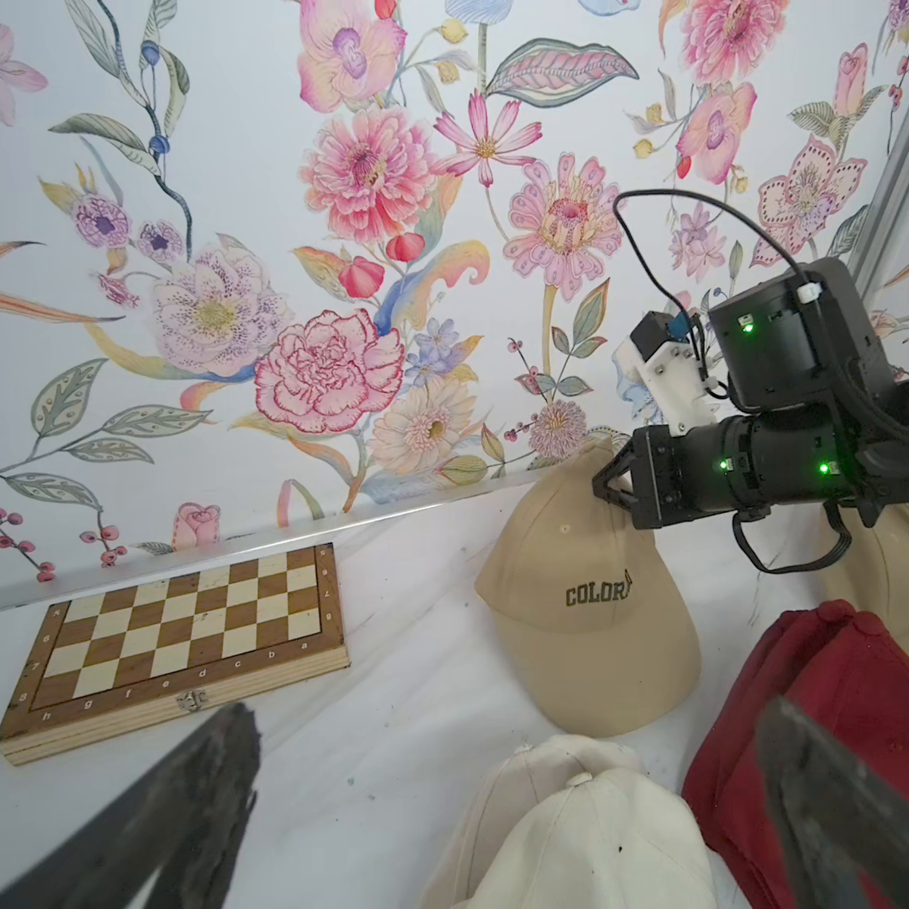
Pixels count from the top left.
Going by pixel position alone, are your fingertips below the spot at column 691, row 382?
yes
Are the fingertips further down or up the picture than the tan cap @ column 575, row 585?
down
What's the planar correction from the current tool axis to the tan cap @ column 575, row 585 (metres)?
right by 0.054, down by 0.204
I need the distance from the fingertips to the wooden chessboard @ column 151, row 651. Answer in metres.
0.444
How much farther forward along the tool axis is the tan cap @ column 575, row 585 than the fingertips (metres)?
0.268
